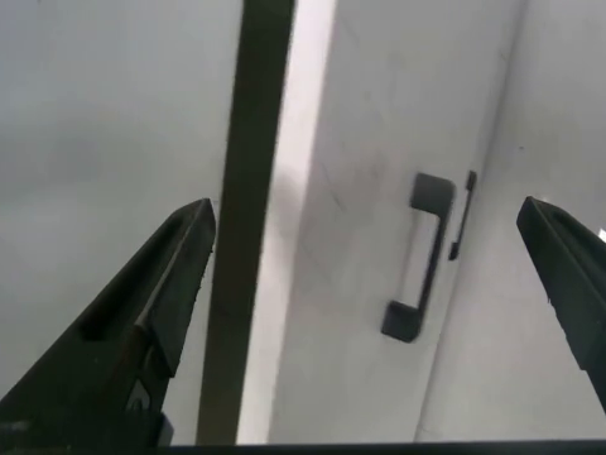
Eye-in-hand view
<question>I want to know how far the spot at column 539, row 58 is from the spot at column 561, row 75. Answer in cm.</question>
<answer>4.1 centimeters</answer>
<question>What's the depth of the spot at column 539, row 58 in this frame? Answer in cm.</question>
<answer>56.6 centimeters</answer>
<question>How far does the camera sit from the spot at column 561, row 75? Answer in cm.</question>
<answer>54.8 centimeters</answer>
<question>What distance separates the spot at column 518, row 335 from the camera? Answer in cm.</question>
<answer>59.6 centimeters</answer>
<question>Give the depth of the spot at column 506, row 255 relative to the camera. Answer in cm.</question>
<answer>60.8 centimeters</answer>
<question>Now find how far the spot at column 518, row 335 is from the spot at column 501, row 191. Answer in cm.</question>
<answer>22.2 centimeters</answer>
